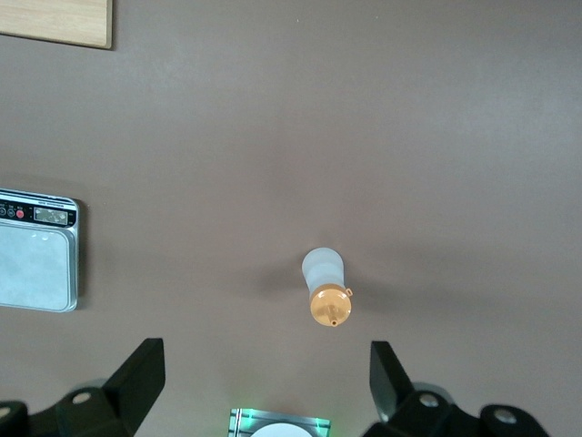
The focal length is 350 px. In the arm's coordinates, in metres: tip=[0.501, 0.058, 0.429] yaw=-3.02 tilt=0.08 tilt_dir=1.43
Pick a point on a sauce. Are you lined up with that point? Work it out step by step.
Sauce: pixel (325, 285)
Where the gripper would land: (289, 206)
Error right in the image ≈ 0.049 m
Error up in the image ≈ -0.086 m
Image right, in the arm's axes = (cos(yaw), sin(yaw)) = (cos(-3.02), sin(-3.02)) = (-0.993, -0.121)
Image up, in the arm's axes = (-sin(yaw), cos(yaw)) = (0.121, -0.993)
Move = error right * image right + error up * image up = 0.049 * (-0.993, -0.121) + (-0.086) * (0.121, -0.993) = (-0.059, 0.079) m
Goal = tip + move = (0.501, 0.058) + (-0.059, 0.079) = (0.442, 0.137) m
Length of the move = sqrt((-0.059)^2 + 0.079^2) = 0.099 m
Lined up (within 0.02 m)? 0.099 >= 0.02, so no
